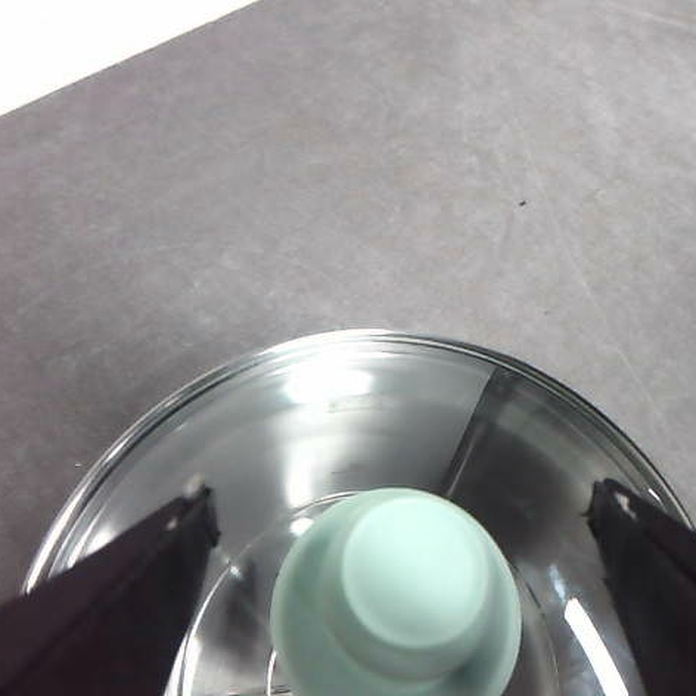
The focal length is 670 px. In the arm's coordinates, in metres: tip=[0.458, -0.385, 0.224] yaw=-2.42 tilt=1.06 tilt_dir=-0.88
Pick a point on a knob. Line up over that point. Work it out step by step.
Knob: pixel (397, 592)
Spot straight below the gripper: (410, 504)
Error right in the picture ~ -0.003 m
Error up in the picture ~ -0.015 m
Picture right, in the arm's axes = (cos(yaw), sin(yaw)) = (cos(-2.42), sin(-2.42)) = (-0.751, -0.661)
Picture up, in the arm's axes = (-sin(yaw), cos(yaw)) = (0.661, -0.751)
Move = error right * picture right + error up * picture up = -0.003 * (-0.751, -0.661) + (-0.015) * (0.661, -0.751) = (-0.008, 0.013) m
Target = tip + move = (0.458, -0.385) + (-0.008, 0.013) = (0.450, -0.372) m
Length of the move = sqrt((-0.008)**2 + 0.013**2) = 0.015 m
Lined up before the move (within 0.02 m)? 0.015 < 0.02, so yes
